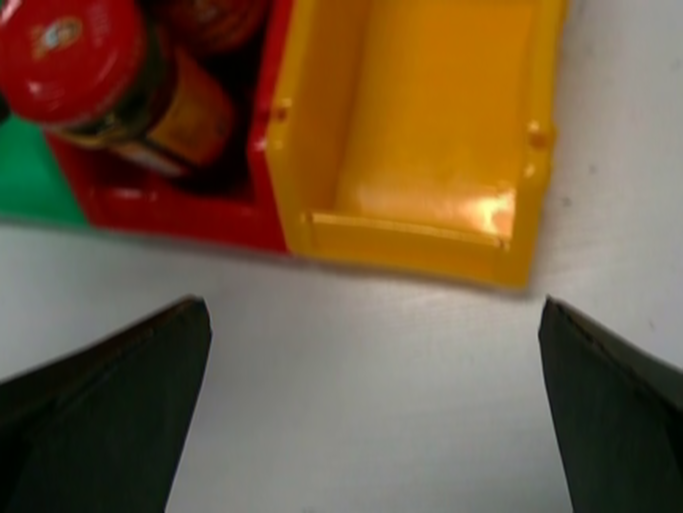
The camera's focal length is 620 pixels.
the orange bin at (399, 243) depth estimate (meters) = 0.293
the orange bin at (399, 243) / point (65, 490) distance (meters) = 0.217
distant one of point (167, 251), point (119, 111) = point (167, 251)
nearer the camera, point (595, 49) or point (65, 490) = point (65, 490)
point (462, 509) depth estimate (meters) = 0.306
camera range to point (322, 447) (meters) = 0.332
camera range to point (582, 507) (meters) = 0.112
